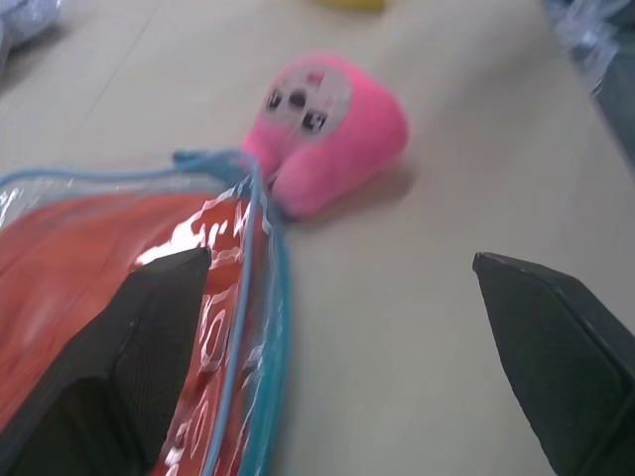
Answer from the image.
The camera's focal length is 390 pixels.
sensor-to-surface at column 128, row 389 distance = 0.060 m.
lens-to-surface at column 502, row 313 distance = 0.087 m.
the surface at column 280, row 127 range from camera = 0.220 m.
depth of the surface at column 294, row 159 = 0.209 m.
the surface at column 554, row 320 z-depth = 0.069 m.
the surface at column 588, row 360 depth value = 0.062 m.
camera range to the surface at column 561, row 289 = 0.071 m.
